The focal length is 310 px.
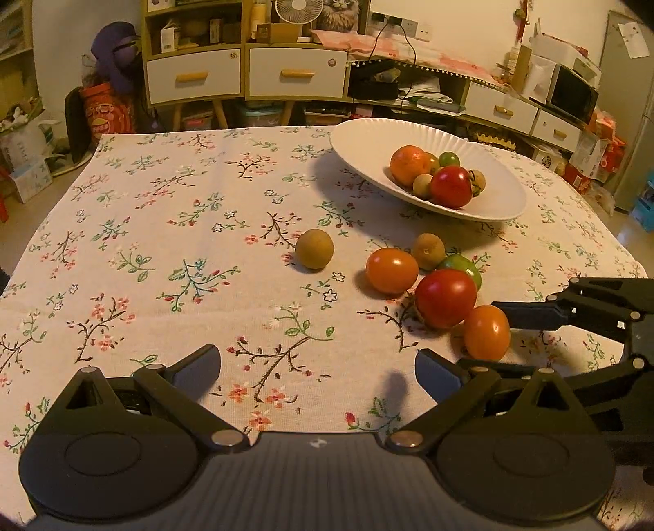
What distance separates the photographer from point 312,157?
0.323 metres

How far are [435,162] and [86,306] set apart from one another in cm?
34.5

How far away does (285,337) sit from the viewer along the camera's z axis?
0.566ft

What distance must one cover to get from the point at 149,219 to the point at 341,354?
194mm

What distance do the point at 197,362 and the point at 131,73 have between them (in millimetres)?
1299

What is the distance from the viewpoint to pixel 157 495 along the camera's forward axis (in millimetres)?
37

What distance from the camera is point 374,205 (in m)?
0.266

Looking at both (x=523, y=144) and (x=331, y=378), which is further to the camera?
(x=523, y=144)

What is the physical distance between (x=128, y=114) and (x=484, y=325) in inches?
55.49

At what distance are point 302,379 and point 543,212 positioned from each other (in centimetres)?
35.7

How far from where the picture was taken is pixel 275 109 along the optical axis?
41.84 inches

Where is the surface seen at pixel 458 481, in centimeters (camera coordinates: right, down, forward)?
(2.5, 3.6, 4.2)

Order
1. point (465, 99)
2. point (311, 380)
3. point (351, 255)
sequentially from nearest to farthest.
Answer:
1. point (311, 380)
2. point (351, 255)
3. point (465, 99)

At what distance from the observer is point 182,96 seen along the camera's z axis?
90.9cm

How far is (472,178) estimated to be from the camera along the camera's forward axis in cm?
25.4

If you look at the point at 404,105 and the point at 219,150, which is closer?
the point at 219,150

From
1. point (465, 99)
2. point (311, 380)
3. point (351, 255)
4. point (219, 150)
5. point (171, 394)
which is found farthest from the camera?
point (465, 99)

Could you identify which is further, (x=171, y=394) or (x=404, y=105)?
(x=404, y=105)

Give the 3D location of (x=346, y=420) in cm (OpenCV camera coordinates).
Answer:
(1.5, 7.1, 14.3)

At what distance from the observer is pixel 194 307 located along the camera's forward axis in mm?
179

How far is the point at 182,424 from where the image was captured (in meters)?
0.062

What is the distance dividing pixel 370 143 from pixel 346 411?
27.6 cm

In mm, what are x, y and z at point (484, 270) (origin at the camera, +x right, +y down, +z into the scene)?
(134, -8, 220)
